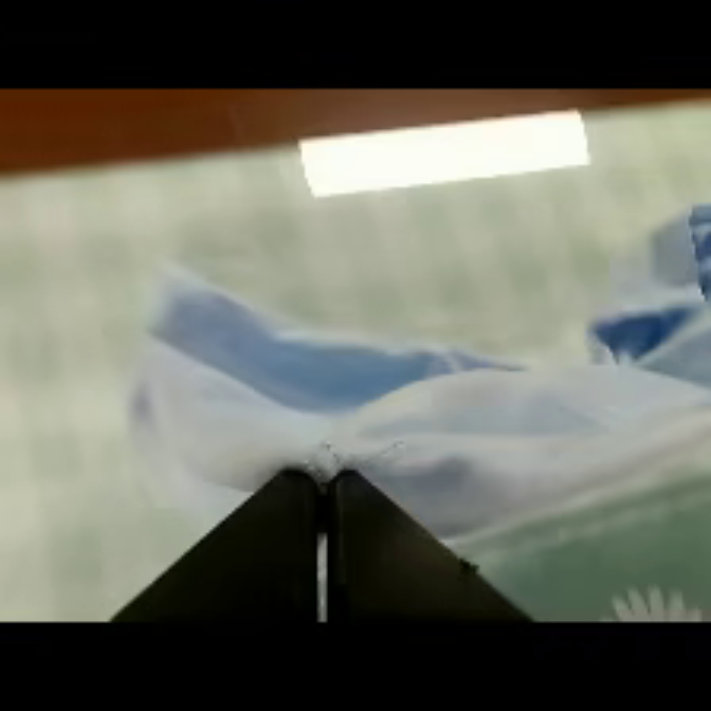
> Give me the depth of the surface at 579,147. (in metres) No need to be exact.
About 0.81 m
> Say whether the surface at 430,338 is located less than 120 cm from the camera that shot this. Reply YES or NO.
YES
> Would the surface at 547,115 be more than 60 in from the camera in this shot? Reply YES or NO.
NO
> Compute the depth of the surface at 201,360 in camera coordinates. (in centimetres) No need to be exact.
About 65 cm
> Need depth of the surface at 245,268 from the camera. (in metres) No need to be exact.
About 0.69 m
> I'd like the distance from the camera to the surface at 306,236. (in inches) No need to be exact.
About 28 in
